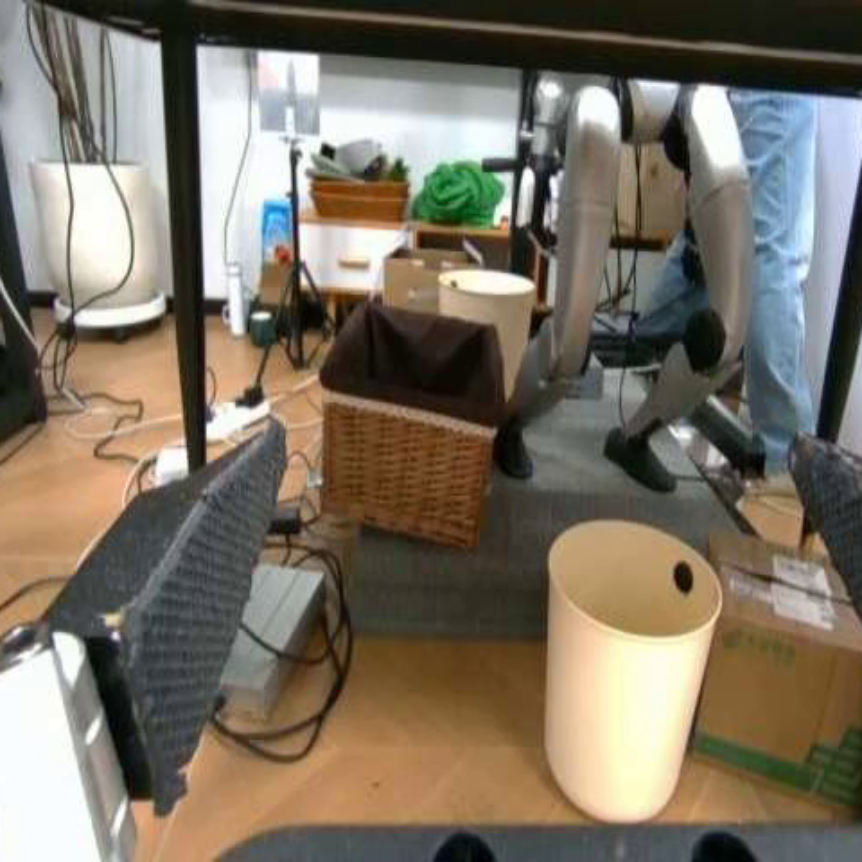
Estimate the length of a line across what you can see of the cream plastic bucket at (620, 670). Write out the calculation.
Actual size: about 20.2 cm
Edges: (546, 668), (704, 673)
Size in the image = sqrt((704 - 546)^2 + (673 - 668)^2) = 158 px
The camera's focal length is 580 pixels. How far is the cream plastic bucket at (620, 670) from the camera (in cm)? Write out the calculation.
Distance from the camera = focal length * actual size / size in the image = 580 * 20.2 / 158 = 74.2 cm
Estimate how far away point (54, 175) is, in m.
2.07
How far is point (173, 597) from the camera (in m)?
0.08
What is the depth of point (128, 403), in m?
1.82
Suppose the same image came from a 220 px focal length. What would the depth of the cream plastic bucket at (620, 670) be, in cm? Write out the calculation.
Distance from the camera = focal length * actual size / size in the image = 220 * 20.2 / 158 = 28.1 cm
